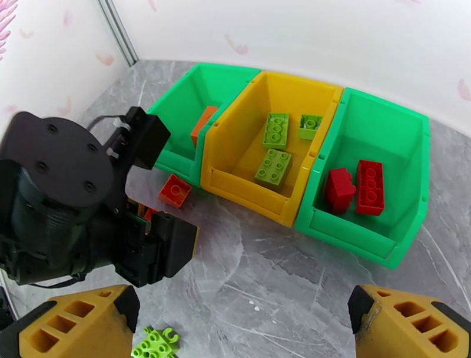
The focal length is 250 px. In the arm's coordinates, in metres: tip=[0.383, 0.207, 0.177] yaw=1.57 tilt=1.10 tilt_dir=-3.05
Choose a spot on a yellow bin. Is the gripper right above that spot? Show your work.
Yellow bin: at (248, 191)
Going straight down, the gripper lands at: (271, 319)
Error right in the image ≈ -0.016 m
Error up in the image ≈ 0.132 m
Image right, in the arm's axes = (cos(yaw), sin(yaw)) = (cos(1.57), sin(1.57)) = (0.001, 1.000)
Image up, in the arm's axes = (-sin(yaw), cos(yaw)) = (-1.000, 0.001)
Move = error right · image right + error up · image up = -0.016 · (0.001, 1.000) + 0.132 · (-1.000, 0.001) = (-0.132, -0.016) m
Goal = tip + move = (0.383, 0.207) + (-0.132, -0.016) = (0.251, 0.191) m
Length of the move = √((-0.132)² + (-0.016)²) = 0.133 m
Lined up (within 0.02 m)? 0.133 ≥ 0.02, so no
